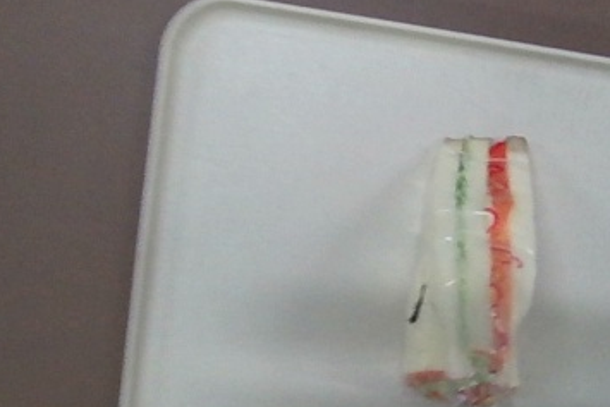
4 cm wide hole, the sandwich pass or not
Yes or no?

No.

Give me the longest visible dimension of the sandwich.

14.1 cm.

Need depth of the cream tray from the camera.

36.9 cm.

